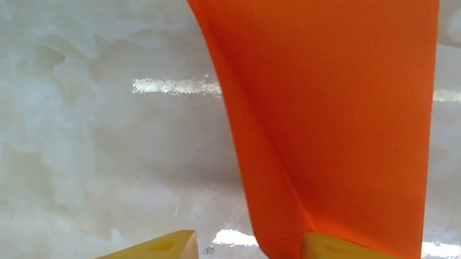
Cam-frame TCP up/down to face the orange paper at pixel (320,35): up
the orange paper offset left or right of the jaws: right by 26 millimeters
